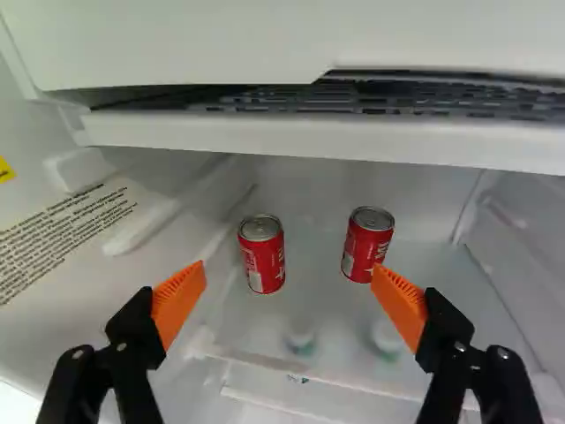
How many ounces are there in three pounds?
There are 48 ounces in three pounds.

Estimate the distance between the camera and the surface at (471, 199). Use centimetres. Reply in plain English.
About 35.0 centimetres.

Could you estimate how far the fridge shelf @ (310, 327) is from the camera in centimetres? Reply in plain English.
I'd estimate 29.5 centimetres.

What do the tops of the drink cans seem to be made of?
They seem to be made of metal.

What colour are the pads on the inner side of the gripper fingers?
The pads are orange.

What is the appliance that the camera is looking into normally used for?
It is normally used for keeping food and drinks cold.

